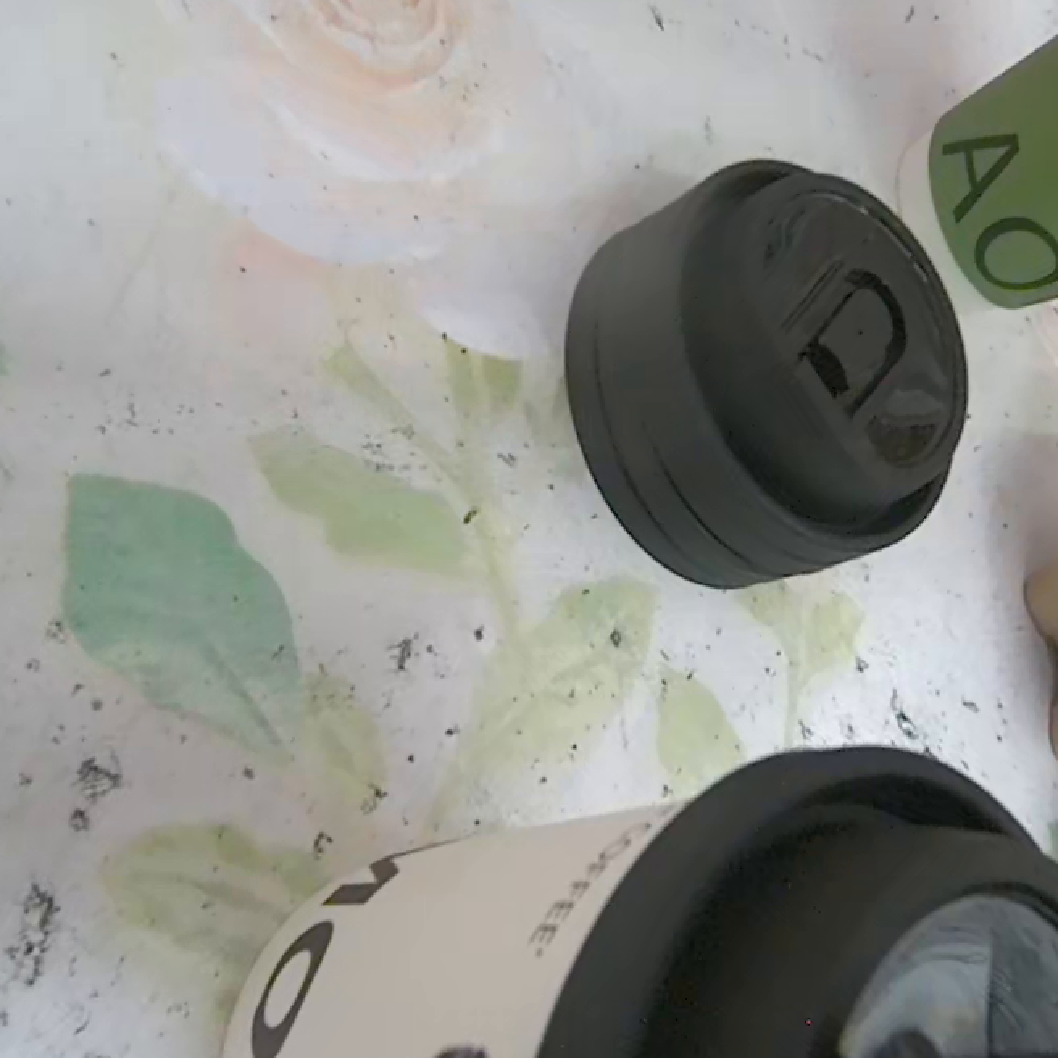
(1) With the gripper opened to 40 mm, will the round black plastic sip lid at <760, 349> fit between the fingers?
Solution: No.
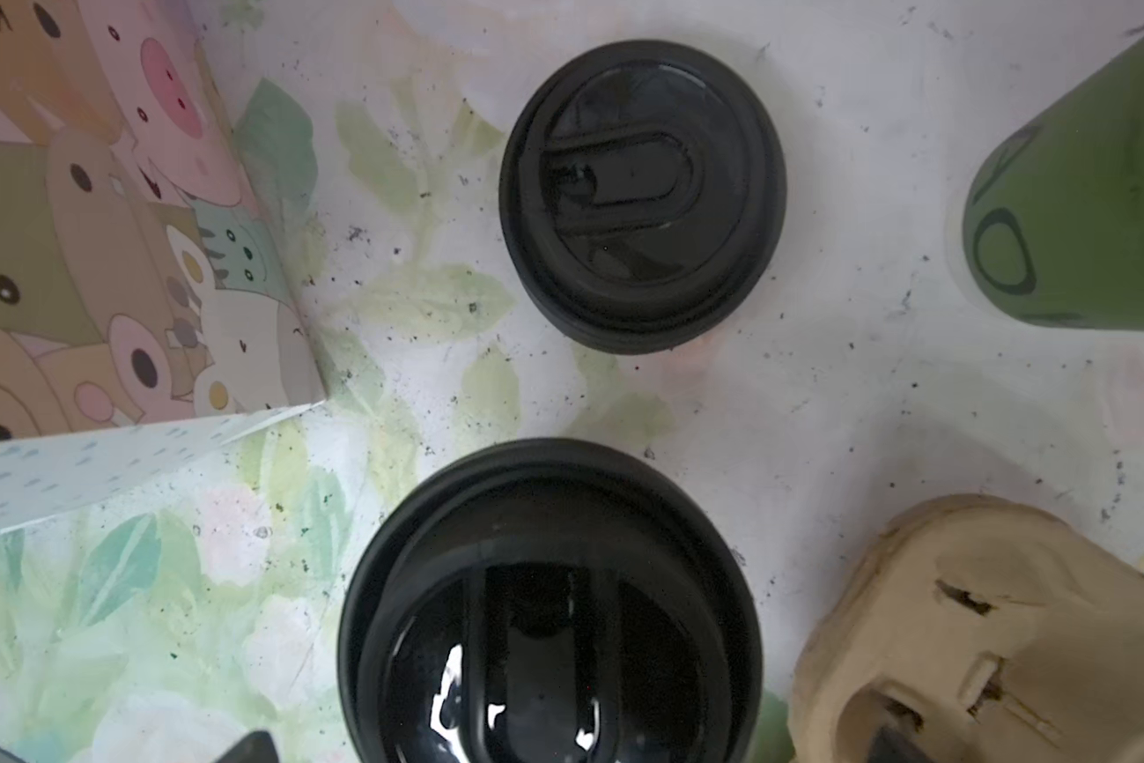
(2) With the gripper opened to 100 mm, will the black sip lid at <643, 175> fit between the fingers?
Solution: Yes.
